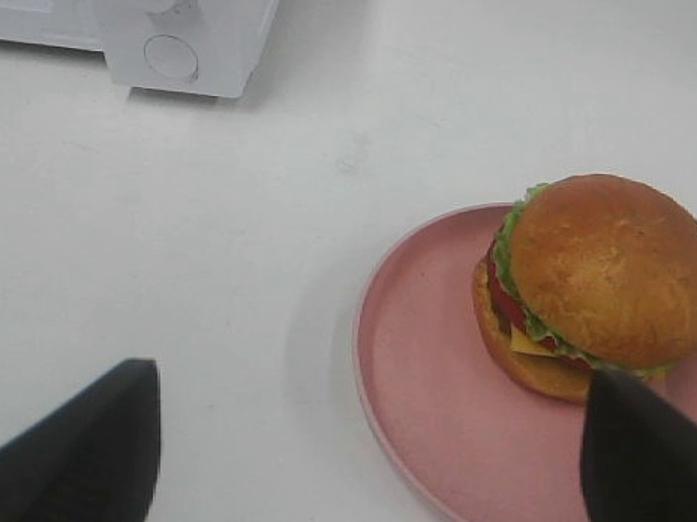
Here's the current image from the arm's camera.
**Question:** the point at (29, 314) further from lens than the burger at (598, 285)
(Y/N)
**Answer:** Y

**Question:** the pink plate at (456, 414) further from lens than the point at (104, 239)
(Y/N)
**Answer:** N

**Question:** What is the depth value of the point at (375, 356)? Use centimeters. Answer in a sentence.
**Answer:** The camera sees the point at (375, 356) at a depth of 38.9 centimeters.

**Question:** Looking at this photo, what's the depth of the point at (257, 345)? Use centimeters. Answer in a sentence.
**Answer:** The estimated depth of the point at (257, 345) from the camera is 40.4 centimeters.

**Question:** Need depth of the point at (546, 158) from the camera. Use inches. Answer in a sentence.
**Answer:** Seen from the camera, the point at (546, 158) lies at a depth of 19.8 inches.

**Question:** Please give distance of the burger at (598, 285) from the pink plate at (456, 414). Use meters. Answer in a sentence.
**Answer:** The actual distance between the burger at (598, 285) and the pink plate at (456, 414) is close to 0.102 meters.

